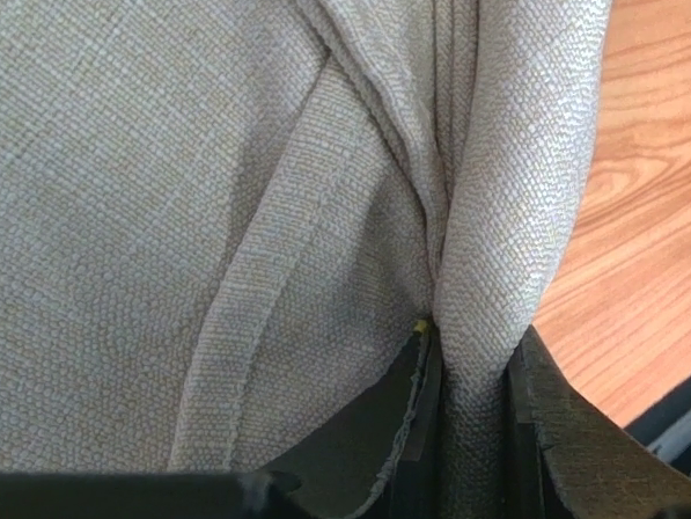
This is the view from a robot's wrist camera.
Operator: Note to self: check how much farther pixel (440, 79) is from the camera than pixel (2, 319). In centimeters, please. No need to be exact. Format: JSON
Robot: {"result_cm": 2}
Operator: Depth estimate for the napkin at (38, 133), please. In centimeters, please. No need to be exact. Format: JSON
Robot: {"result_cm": 11}
Operator: Next: pixel (298, 140) or pixel (626, 496), which is closer to the camera? Format: JSON
Robot: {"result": "pixel (626, 496)"}
Operator: Please report the distance between the lens and pixel (262, 458). In centimeters, please. No need to be exact. Format: JSON
Robot: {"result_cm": 14}
Operator: What's the range from the camera to pixel (485, 211)? In centimeters, please. No need to be exact. Format: JSON
Robot: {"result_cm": 12}
Operator: how about pixel (332, 188), is it farther than 20 centimetres from the camera
Format: JSON
Robot: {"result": false}
Operator: I need the actual distance from the napkin at (38, 133) to pixel (332, 188), not the on-screen one. In centimeters, please. No need to be exact. Format: JSON
Robot: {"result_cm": 5}
